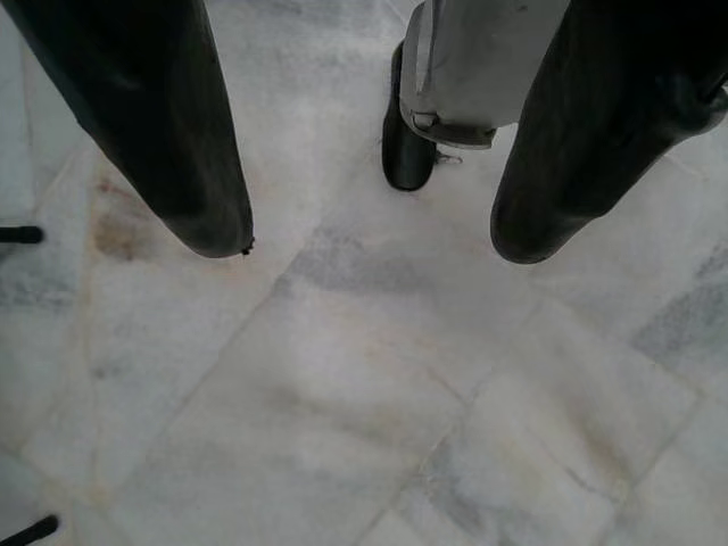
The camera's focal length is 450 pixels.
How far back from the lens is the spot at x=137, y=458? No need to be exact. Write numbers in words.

Sixty-two centimetres.

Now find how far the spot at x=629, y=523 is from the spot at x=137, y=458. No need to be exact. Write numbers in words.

Sixty-nine centimetres.

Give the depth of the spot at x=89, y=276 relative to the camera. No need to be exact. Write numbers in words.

Sixty-one centimetres.

